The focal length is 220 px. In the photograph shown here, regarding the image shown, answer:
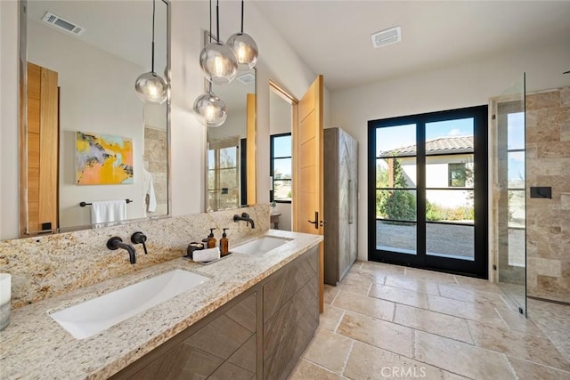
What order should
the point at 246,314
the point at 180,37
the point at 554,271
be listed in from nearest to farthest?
the point at 246,314 < the point at 180,37 < the point at 554,271

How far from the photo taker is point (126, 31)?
1.23 meters

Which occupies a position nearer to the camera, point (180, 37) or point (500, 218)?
point (180, 37)

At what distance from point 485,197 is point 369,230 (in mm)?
1676

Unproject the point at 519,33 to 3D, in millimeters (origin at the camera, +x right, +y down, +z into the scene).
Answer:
(2687, -1795, 2551)

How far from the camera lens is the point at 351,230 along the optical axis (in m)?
3.54

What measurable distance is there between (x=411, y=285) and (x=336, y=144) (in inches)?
83.9

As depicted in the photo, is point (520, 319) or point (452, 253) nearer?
point (520, 319)

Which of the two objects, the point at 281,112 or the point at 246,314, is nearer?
the point at 246,314

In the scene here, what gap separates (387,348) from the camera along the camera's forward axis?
72.7 inches

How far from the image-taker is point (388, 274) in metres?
3.32

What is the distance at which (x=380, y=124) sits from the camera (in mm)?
3822

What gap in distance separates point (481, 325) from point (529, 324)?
47 centimetres

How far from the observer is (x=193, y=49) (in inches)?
61.2

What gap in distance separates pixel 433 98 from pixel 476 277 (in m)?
2.71

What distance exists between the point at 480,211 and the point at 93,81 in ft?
14.4

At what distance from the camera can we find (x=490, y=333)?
6.58ft

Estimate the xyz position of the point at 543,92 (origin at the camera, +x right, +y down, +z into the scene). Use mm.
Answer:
(3148, -1192, 2711)

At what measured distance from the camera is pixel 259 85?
7.15ft

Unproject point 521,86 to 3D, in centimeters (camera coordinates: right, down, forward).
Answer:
(245, -107, 231)

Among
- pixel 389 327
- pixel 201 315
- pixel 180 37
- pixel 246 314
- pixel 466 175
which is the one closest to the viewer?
pixel 201 315

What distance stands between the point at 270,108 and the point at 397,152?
236 centimetres

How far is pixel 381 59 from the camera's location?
3.08 meters
